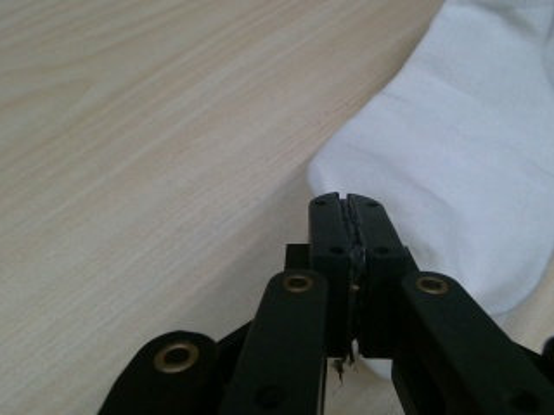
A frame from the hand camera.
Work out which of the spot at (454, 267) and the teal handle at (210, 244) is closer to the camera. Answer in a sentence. I can't spot any teal handle.
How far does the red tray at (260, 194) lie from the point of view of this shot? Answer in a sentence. This image doesn't seem to have a red tray in it.
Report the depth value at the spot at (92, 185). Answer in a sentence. From the viewpoint of this photo, the spot at (92, 185) is 160 mm away.
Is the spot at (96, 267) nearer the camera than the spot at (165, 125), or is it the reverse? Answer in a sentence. Of the spot at (96, 267) and the spot at (165, 125), the camera is closer to the spot at (96, 267).
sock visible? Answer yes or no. yes
